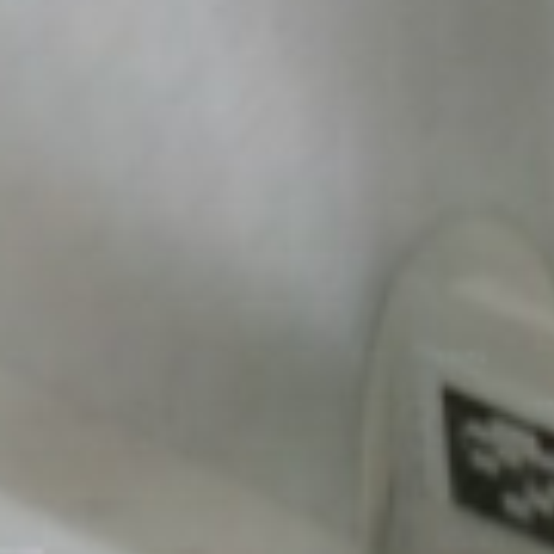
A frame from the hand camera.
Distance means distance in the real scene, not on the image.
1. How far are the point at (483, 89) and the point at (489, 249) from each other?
0.5 inches
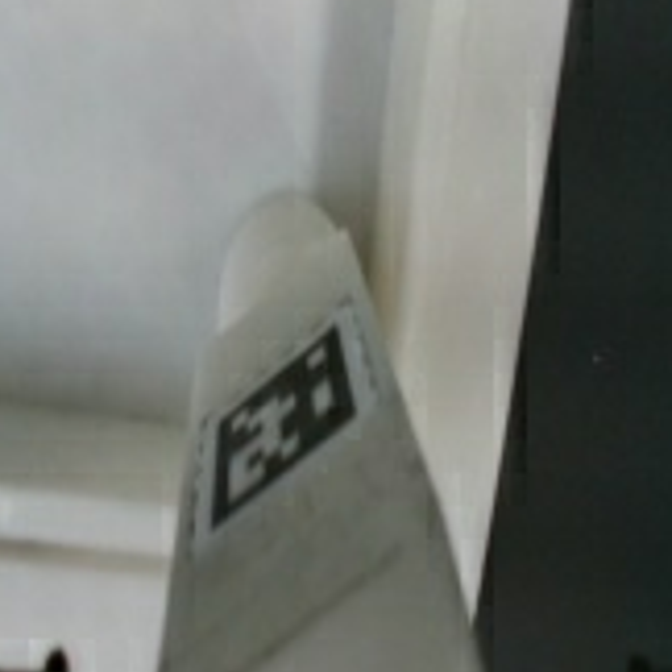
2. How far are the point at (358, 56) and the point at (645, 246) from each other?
3.2 inches
